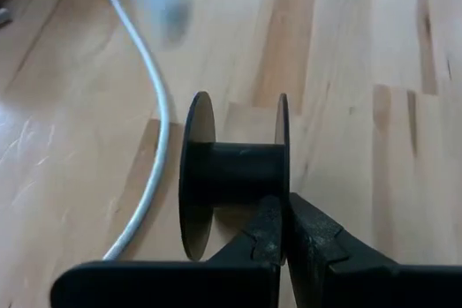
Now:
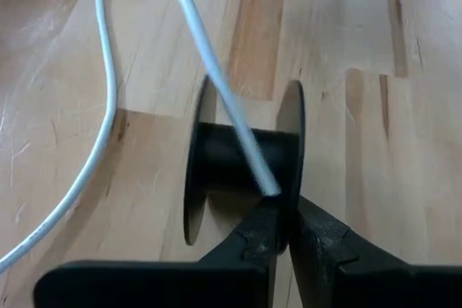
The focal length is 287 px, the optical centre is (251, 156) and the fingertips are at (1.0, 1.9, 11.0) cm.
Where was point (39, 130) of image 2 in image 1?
[84, 138]
